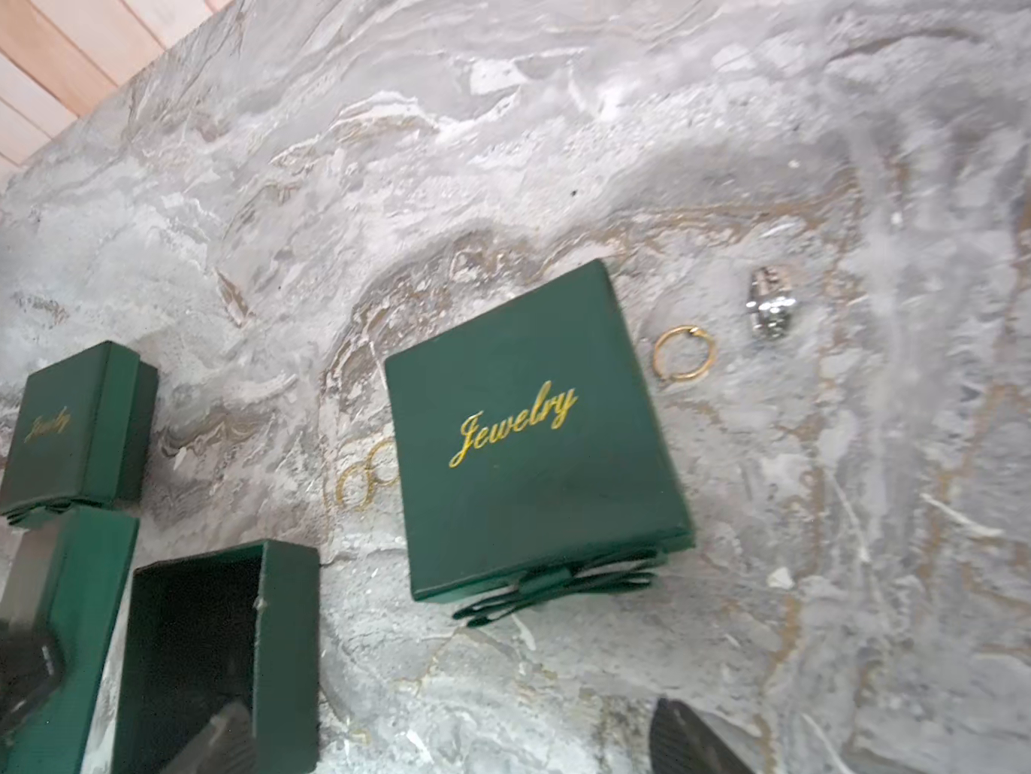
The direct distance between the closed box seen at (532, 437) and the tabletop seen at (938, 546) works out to 4.4 inches.
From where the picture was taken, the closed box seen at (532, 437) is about 6.2 inches away.
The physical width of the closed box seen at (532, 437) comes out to 3.4 inches.
